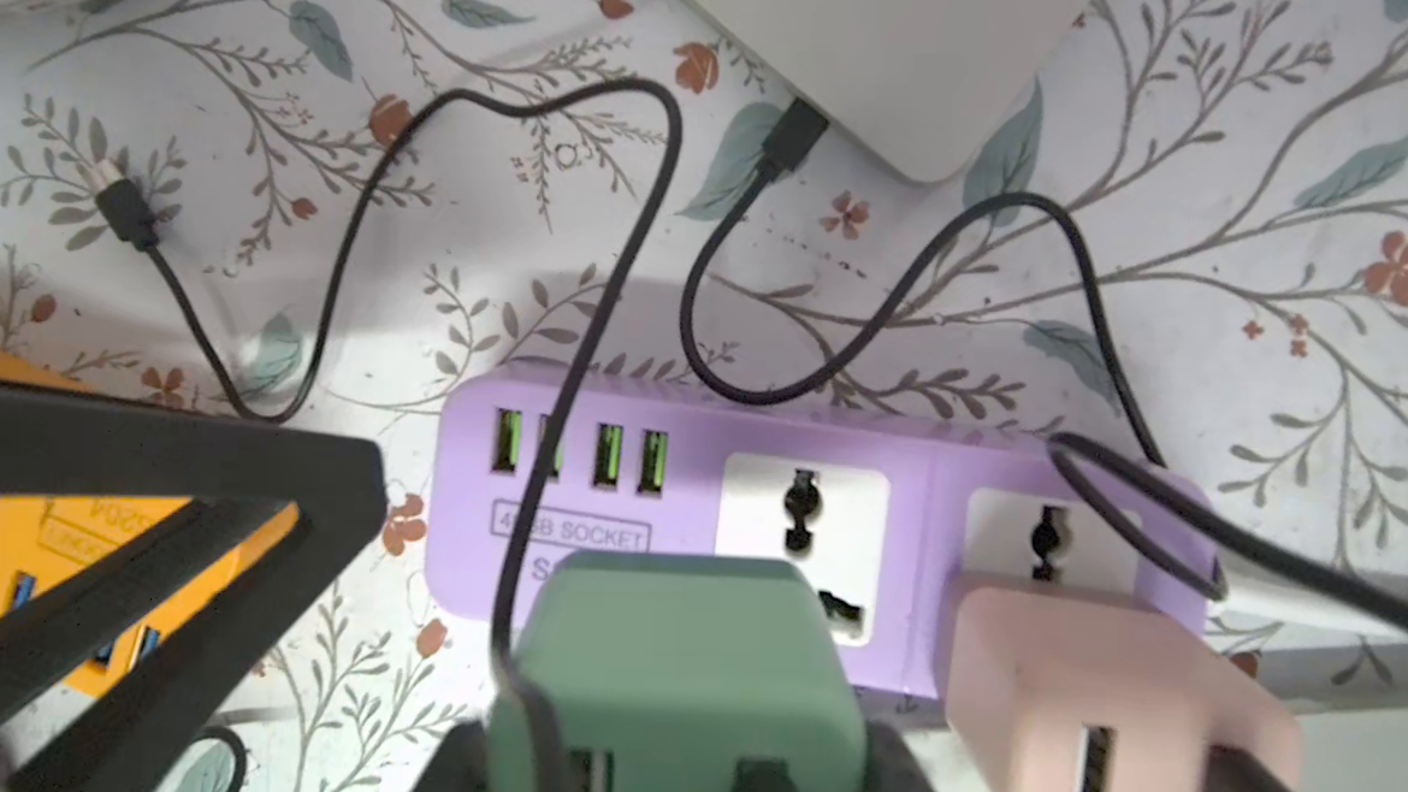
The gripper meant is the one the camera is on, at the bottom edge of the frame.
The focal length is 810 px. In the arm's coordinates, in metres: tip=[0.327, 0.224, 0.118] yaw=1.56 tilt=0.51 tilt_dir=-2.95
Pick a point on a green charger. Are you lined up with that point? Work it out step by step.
Green charger: pixel (678, 684)
Spot straight below the gripper: (676, 778)
Offset right in the image ≈ 0.001 m
Offset up in the image ≈ 0.014 m
Image right, in the arm's axes = (cos(yaw), sin(yaw)) = (cos(1.56), sin(1.56)) = (0.011, 1.000)
Image up, in the arm's axes = (-sin(yaw), cos(yaw)) = (-1.000, 0.011)
Move = offset right × image right + offset up × image up = 0.001 × (0.011, 1.000) + 0.014 × (-1.000, 0.011) = (-0.014, 0.001) m
Target = tip + move = (0.327, 0.224) + (-0.014, 0.001) = (0.313, 0.225) m
Length of the move = √((-0.014)² + 0.001²) = 0.014 m
Lined up (within 0.02 m)? 0.014 < 0.02, so yes
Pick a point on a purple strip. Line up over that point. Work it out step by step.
Purple strip: pixel (924, 471)
Spot straight below the gripper: (676, 778)
Offset right in the image ≈ 0.043 m
Offset up in the image ≈ 0.023 m
Image right, in the arm's axes = (cos(yaw), sin(yaw)) = (cos(1.56), sin(1.56)) = (0.011, 1.000)
Image up, in the arm's axes = (-sin(yaw), cos(yaw)) = (-1.000, 0.011)
Move = offset right × image right + offset up × image up = 0.043 × (0.011, 1.000) + 0.023 × (-1.000, 0.011) = (-0.023, 0.043) m
Target = tip + move = (0.327, 0.224) + (-0.023, 0.043) = (0.304, 0.267) m
Length of the move = √((-0.023)² + 0.043²) = 0.049 m
Lined up before moving (within 0.02 m)? 0.049 ≥ 0.02, so no
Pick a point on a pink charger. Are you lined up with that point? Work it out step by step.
Pink charger: pixel (1117, 708)
Spot straight below the gripper: (676, 778)
Offset right in the image ≈ 0.062 m
Offset up in the image ≈ -0.002 m
Image right, in the arm's axes = (cos(yaw), sin(yaw)) = (cos(1.56), sin(1.56)) = (0.011, 1.000)
Image up, in the arm's axes = (-sin(yaw), cos(yaw)) = (-1.000, 0.011)
Move = offset right × image right + offset up × image up = 0.062 × (0.011, 1.000) + (-0.002) × (-1.000, 0.011) = (0.003, 0.062) m
Target = tip + move = (0.327, 0.224) + (0.003, 0.062) = (0.330, 0.286) m
Length of the move = √(0.003² + 0.062²) = 0.062 m
Lined up (within 0.02 m)? 0.062 ≥ 0.02, so no
